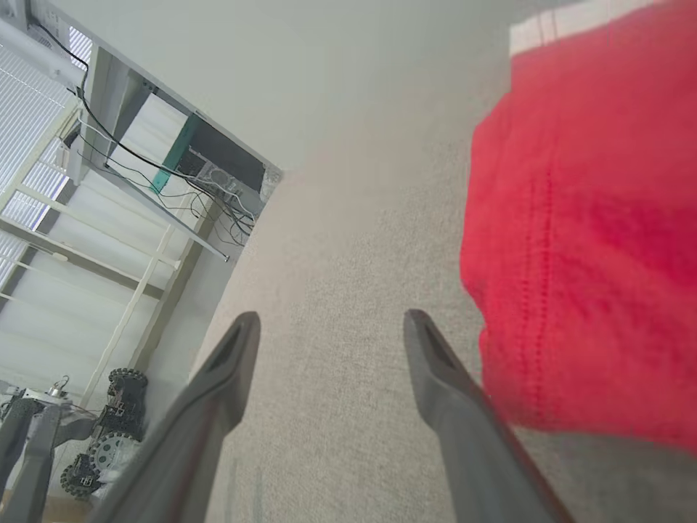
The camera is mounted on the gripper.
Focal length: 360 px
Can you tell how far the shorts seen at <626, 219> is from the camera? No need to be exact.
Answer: Its depth is about 4 inches.
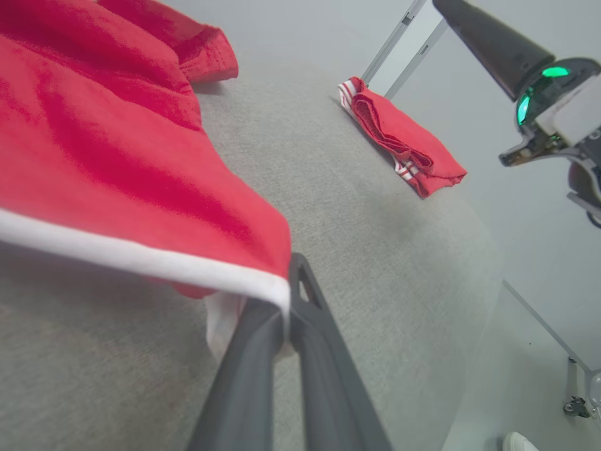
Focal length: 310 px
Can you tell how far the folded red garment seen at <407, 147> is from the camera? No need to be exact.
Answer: Its depth is about 14 inches.
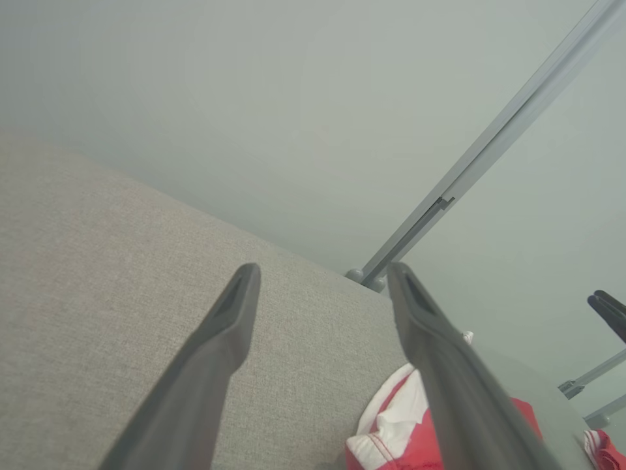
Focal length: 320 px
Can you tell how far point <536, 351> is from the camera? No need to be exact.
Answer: Its depth is about 39 inches.
